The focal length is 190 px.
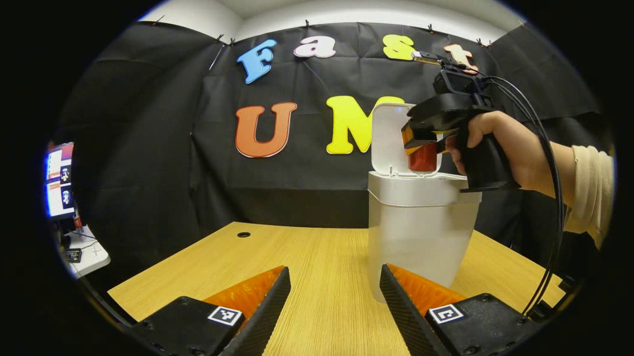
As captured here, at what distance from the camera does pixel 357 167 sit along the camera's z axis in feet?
2.441

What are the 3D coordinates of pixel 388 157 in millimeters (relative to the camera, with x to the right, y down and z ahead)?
(158, -54, 404)

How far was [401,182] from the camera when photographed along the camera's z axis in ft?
0.781

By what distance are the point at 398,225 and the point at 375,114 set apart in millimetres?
285

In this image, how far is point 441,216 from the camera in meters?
0.229

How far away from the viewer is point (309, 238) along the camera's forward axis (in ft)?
2.015

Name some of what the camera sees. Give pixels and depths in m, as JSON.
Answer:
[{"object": "open garbage bin", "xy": [416, 234], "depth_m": 0.239}, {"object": "table", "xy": [316, 257], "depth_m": 0.483}]

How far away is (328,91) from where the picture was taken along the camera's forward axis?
75.6cm

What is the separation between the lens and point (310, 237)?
2.071ft

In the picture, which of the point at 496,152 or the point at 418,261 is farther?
the point at 418,261

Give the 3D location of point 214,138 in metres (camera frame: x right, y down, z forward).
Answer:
(-0.469, -0.210, 0.768)

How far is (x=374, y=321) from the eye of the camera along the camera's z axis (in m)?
0.225

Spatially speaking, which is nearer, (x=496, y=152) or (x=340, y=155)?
(x=496, y=152)

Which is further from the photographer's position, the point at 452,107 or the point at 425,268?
the point at 425,268

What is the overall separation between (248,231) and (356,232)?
1.342 ft

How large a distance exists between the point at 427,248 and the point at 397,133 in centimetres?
28.5

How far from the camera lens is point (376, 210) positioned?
0.998 ft

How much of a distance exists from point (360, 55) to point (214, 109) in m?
0.753
